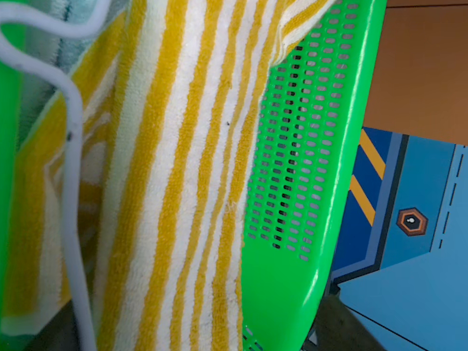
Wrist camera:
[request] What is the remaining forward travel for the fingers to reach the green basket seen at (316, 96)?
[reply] Still 7.4 inches.
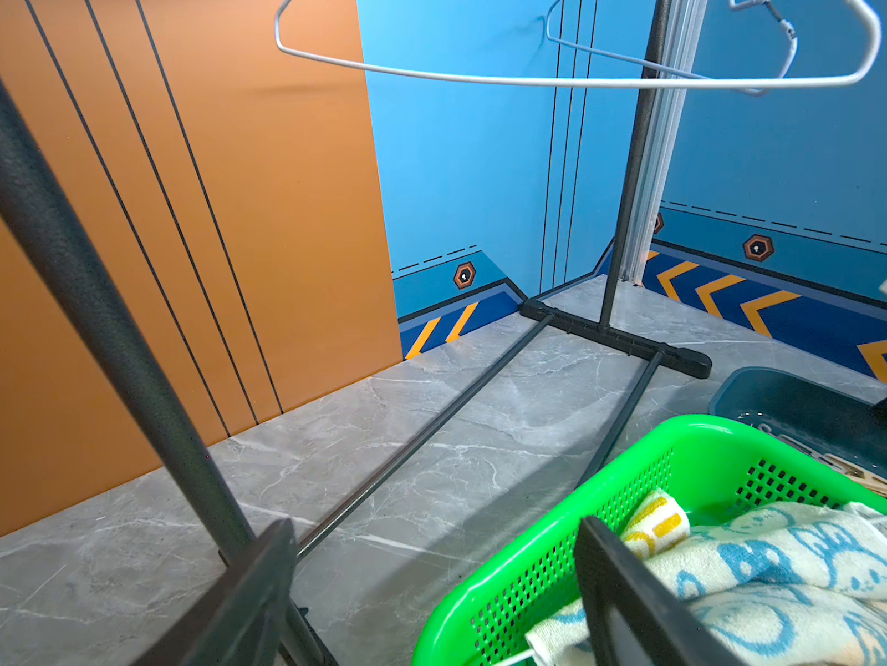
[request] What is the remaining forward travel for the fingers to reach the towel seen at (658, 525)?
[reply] Still 5.8 inches.
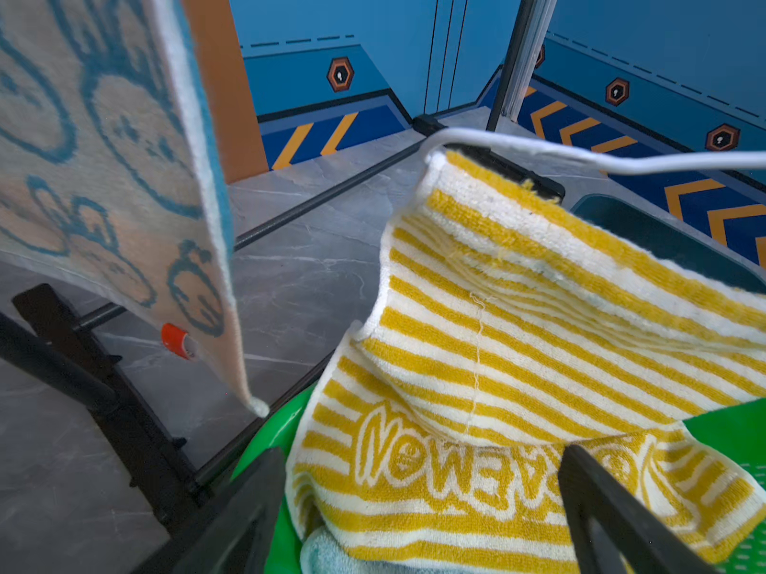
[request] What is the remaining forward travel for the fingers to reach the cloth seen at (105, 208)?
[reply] Still 2.5 inches.
